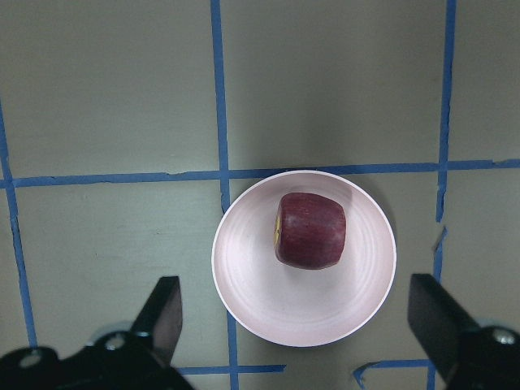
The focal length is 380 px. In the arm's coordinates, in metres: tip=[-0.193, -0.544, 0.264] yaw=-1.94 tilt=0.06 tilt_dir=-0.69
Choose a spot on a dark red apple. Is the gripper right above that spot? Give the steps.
Dark red apple: pixel (311, 230)
Where the gripper would land: (279, 200)
Gap right in the image ≈ 0.028 m
Gap up in the image ≈ -0.023 m
Image right, in the arm's axes = (cos(yaw), sin(yaw)) = (cos(-1.94), sin(-1.94)) = (-0.361, -0.933)
Image up, in the arm's axes = (-sin(yaw), cos(yaw)) = (0.933, -0.361)
Move = gap right × image right + gap up × image up = 0.028 × (-0.361, -0.933) + (-0.023) × (0.933, -0.361) = (-0.032, -0.018) m
Goal = tip + move = (-0.193, -0.544) + (-0.032, -0.018) = (-0.225, -0.562) m
Length of the move = √((-0.032)² + (-0.018)²) = 0.037 m
Lined up (within 0.02 m)? 0.037 ≥ 0.02, so no
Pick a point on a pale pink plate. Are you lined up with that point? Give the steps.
Pale pink plate: pixel (301, 313)
Where the gripper would land: (279, 200)
Gap right in the image ≈ 0.024 m
Gap up in the image ≈ -0.140 m
Image right, in the arm's axes = (cos(yaw), sin(yaw)) = (cos(-1.94), sin(-1.94)) = (-0.361, -0.933)
Image up, in the arm's axes = (-sin(yaw), cos(yaw)) = (0.933, -0.361)
Move = gap right × image right + gap up × image up = 0.024 × (-0.361, -0.933) + (-0.140) × (0.933, -0.361) = (-0.139, 0.028) m
Goal = tip + move = (-0.193, -0.544) + (-0.139, 0.028) = (-0.332, -0.516) m
Length of the move = √((-0.139)² + 0.028²) = 0.142 m
Lined up (within 0.02 m)? 0.142 ≥ 0.02, so no
